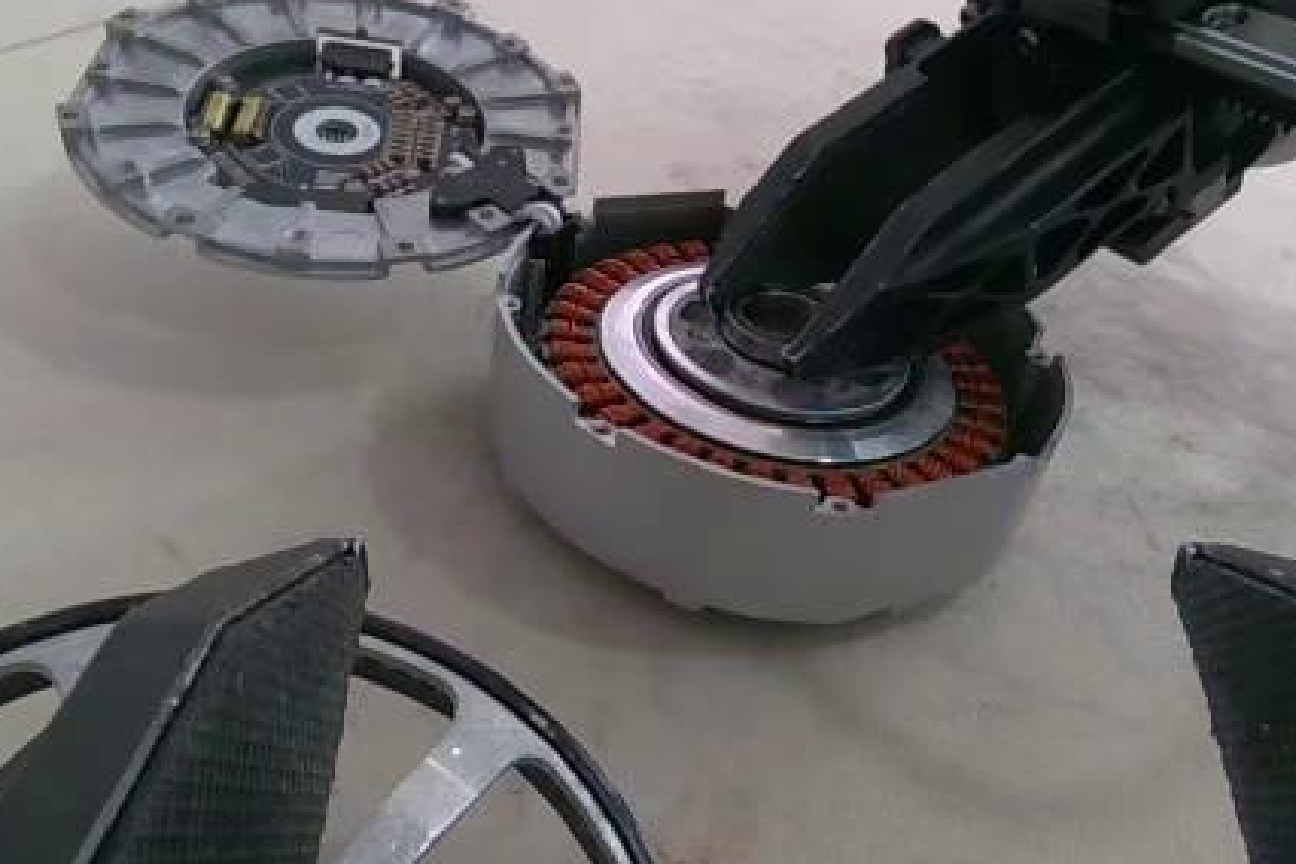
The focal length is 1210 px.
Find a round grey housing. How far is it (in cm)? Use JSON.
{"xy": [305, 129], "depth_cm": 20.5}
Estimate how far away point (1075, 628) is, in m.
0.175
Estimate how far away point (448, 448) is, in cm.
18.7
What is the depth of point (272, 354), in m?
0.198
